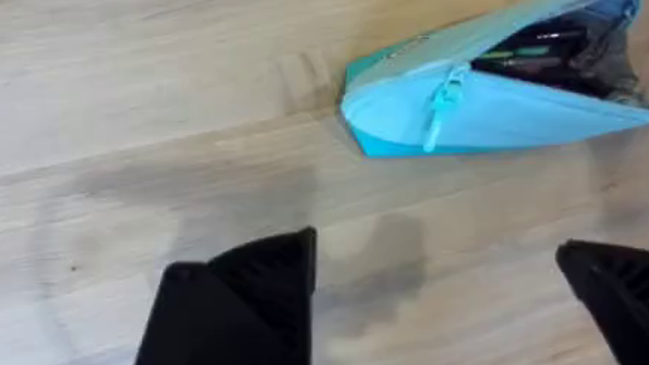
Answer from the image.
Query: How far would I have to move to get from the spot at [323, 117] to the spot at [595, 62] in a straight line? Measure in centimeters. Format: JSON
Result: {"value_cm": 22.7}
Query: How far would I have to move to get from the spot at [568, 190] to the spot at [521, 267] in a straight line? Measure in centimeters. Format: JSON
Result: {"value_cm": 8.0}
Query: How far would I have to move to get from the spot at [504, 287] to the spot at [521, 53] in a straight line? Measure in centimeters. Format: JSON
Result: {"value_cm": 19.3}
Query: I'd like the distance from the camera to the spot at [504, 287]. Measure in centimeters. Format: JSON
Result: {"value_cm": 46.0}
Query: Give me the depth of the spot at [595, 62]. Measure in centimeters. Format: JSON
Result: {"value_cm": 45.1}
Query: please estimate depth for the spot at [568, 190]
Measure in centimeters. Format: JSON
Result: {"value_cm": 47.8}
